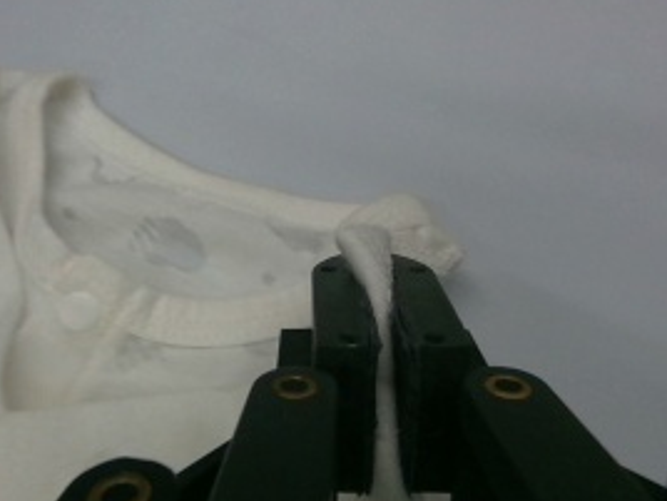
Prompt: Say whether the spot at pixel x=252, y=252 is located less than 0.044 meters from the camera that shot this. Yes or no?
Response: no

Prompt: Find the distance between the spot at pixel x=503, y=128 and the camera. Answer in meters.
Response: 0.144 meters

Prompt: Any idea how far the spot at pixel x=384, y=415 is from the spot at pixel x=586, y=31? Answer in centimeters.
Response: 13.6 centimeters

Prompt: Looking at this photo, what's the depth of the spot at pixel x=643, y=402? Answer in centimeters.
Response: 10.4 centimeters

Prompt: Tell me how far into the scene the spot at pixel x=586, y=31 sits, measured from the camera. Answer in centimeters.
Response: 16.1 centimeters

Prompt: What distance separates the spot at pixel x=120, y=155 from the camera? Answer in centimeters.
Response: 14.9 centimeters

